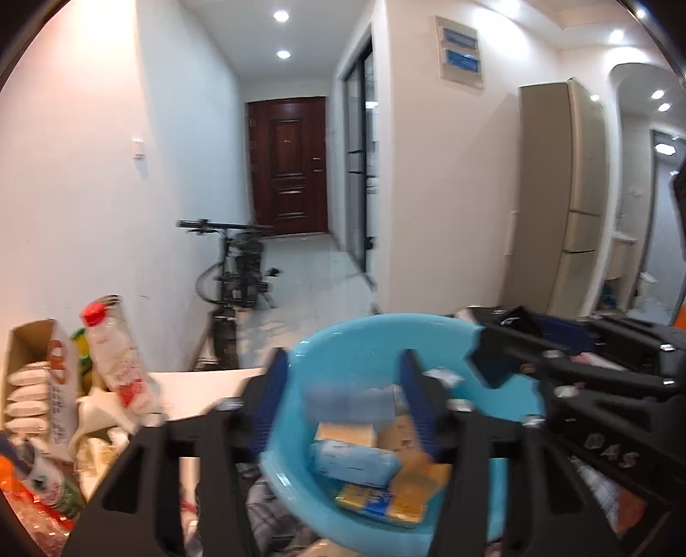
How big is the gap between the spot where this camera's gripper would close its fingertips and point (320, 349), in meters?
0.186

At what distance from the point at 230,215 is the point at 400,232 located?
191.2cm

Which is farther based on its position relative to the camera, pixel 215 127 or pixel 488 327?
pixel 215 127

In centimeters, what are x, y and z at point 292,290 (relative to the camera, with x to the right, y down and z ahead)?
(-43.5, 3.5, 233.7)

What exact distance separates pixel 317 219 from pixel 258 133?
1588 millimetres

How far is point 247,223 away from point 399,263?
2.558 metres

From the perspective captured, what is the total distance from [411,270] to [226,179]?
6.696ft

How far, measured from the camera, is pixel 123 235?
0.778 meters

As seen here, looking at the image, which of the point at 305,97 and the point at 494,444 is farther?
the point at 305,97

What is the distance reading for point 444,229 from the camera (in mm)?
1481

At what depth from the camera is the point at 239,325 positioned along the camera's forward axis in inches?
71.33

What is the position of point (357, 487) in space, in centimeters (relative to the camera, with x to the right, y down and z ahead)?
(1.7, 20.5, 21.0)

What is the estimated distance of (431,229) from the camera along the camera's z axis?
1467mm

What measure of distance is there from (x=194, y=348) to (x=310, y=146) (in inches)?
123.17

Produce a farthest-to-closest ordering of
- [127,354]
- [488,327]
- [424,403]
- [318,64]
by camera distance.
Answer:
[318,64] > [127,354] > [488,327] > [424,403]

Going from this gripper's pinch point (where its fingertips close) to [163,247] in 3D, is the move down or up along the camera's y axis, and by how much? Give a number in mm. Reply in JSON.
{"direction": "up", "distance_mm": 241}

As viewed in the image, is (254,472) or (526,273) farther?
(526,273)

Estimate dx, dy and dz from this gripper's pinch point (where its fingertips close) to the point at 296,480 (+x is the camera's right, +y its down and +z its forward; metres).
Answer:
(-0.031, 0.103, 0.018)

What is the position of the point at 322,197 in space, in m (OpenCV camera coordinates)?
(-0.273, -1.312, 3.742)

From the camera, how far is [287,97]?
2.995m

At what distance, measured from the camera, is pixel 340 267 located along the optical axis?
282.8cm

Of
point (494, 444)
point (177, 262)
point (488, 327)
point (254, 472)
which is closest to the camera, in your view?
point (494, 444)

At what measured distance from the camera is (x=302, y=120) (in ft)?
10.484

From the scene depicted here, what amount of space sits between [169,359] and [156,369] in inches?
5.72

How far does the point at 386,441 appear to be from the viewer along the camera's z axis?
261mm

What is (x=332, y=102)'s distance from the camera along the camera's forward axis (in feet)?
9.447

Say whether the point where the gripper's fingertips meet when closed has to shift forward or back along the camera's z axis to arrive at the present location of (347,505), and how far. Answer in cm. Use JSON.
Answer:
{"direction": "forward", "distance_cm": 6.0}
